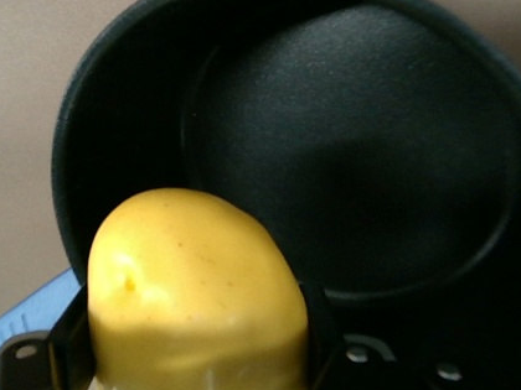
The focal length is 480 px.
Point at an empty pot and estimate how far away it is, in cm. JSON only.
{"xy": [359, 165], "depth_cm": 20.2}
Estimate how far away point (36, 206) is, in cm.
31.7
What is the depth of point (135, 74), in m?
0.18
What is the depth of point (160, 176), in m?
0.22
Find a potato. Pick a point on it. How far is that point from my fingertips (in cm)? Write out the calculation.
Where the fingertips would meet: pixel (207, 305), depth ≈ 16.4 cm
Potato: pixel (197, 308), depth ≈ 11.6 cm
Ahead = object depth − fingertip depth = 11.6 − 16.4 = -4.8 cm
Right of the fingertips ≈ 0.1 cm
Down from the fingertips ≈ -1.6 cm
Distance = √(ahead² + right² + down²) = √((-4.8)² + 0.1² + (-1.6)²) = 5.1 cm
